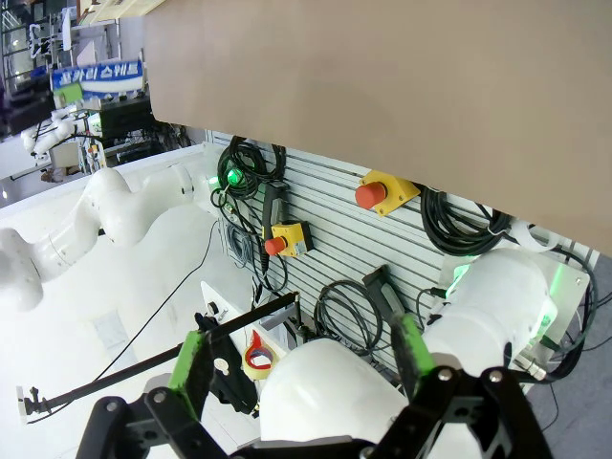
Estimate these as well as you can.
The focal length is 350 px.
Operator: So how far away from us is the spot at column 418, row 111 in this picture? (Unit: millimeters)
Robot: 361 millimeters from the camera.
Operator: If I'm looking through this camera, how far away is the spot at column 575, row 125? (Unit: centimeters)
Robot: The camera is 23.6 centimeters from the spot at column 575, row 125.
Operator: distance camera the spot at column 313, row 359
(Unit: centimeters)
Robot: Depth: 30.6 centimeters.
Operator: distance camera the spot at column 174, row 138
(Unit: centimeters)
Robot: Somewhere near 318.6 centimeters.
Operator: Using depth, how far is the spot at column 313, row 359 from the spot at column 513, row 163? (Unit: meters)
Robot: 0.276 meters
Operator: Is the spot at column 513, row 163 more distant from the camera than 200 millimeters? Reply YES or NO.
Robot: YES
